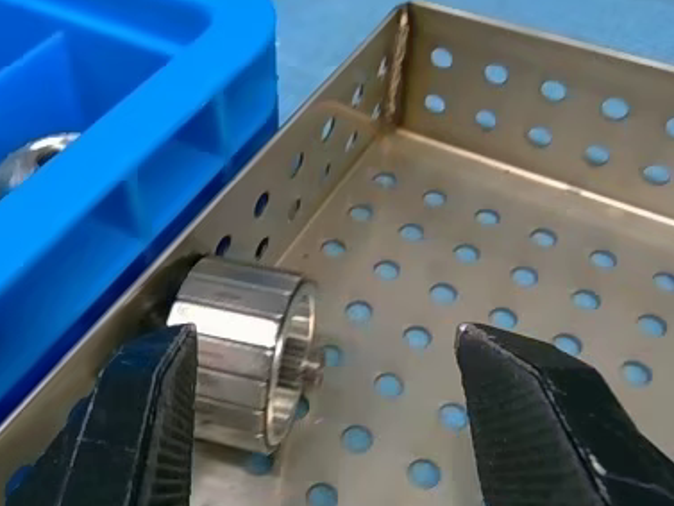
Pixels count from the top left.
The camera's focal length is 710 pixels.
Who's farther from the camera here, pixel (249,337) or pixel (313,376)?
pixel (313,376)
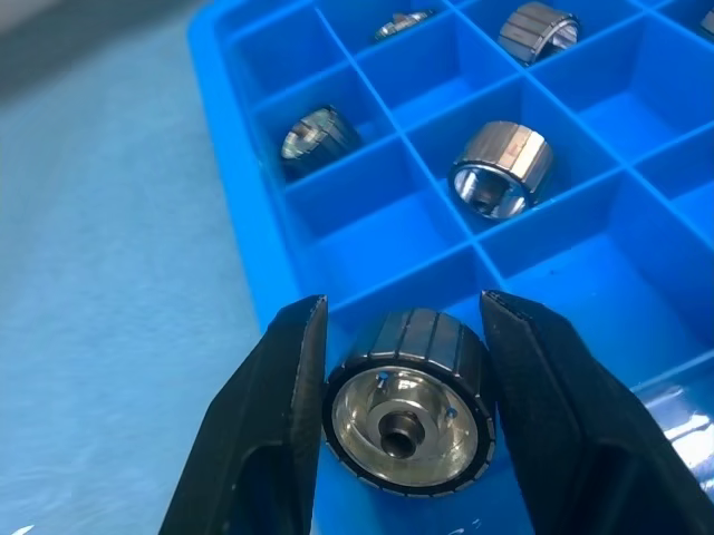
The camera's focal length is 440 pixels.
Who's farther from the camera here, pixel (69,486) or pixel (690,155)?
pixel (69,486)
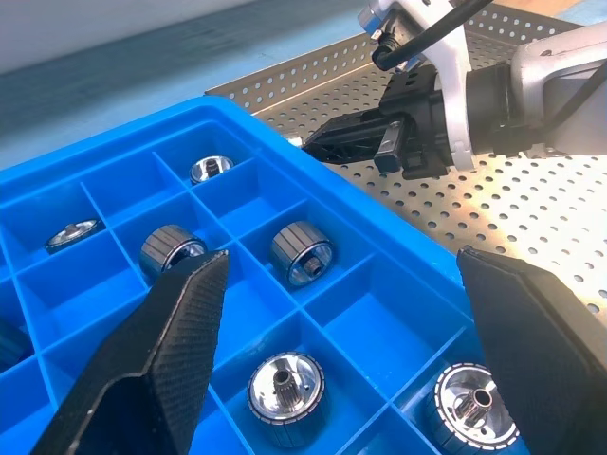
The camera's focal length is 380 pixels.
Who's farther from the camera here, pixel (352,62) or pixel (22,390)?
pixel (352,62)
